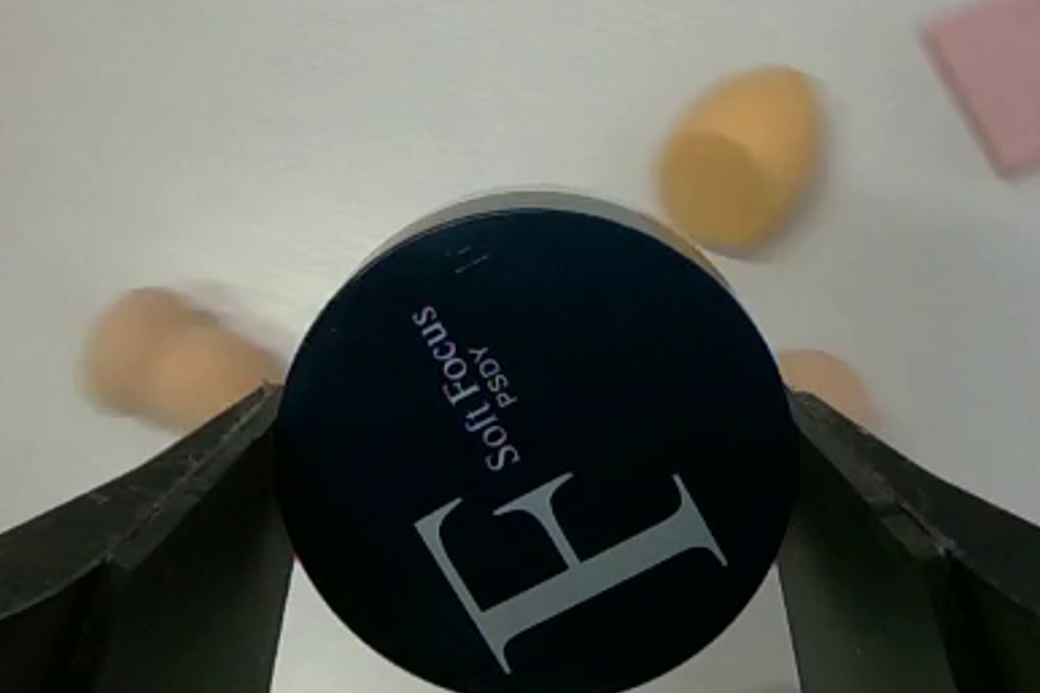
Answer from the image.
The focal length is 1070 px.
Prompt: The dark round compact — how wide is it in reality?
Response: about 6.2 cm

Prompt: I'd like the distance from the camera to the dark round compact.
Response: about 12.6 cm

